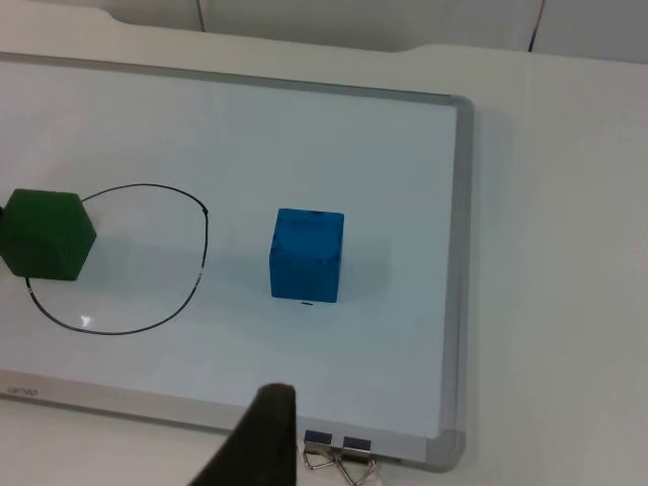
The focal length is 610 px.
**How wide does the hand have to open to take the blue cube in inches? Digits only.**
1.9

